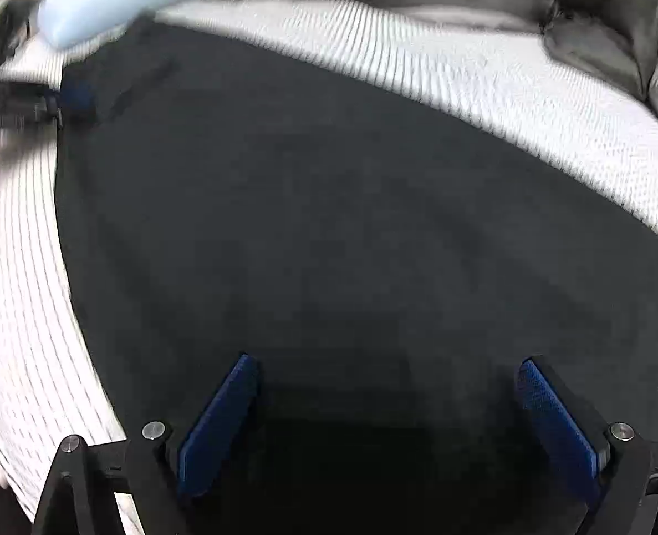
Prompt: Quick sanity check: the surface at 478,276 more than 80 mm out from the camera? Return a boolean.
Response: true

Prompt: How much greater is the camera distance to the surface at 162,247 than to the surface at 189,339 (millimeters)?
Response: 27 mm

Prompt: Range to the surface at 256,338 (millimeters)?
Response: 137 mm

Prompt: how far is the surface at 478,276 from the surface at 256,338 in real life
Give it in millimeters.
Response: 102 mm

Prompt: Tell me the distance between the camera and the surface at 361,488. Give it in millimeters.
Response: 103 mm

